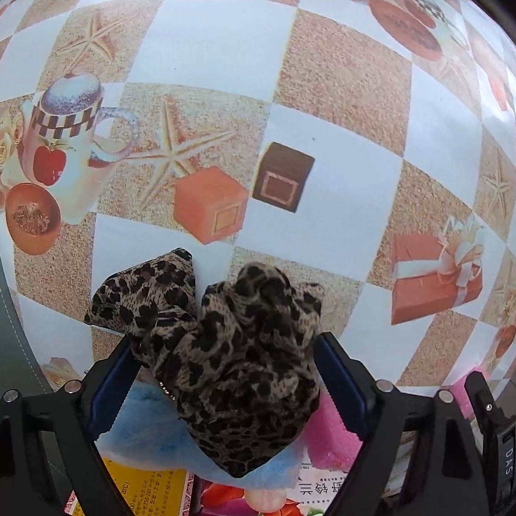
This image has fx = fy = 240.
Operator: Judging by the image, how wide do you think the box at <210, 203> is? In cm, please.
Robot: 3.3
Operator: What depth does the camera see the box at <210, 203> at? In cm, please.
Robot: 9.7
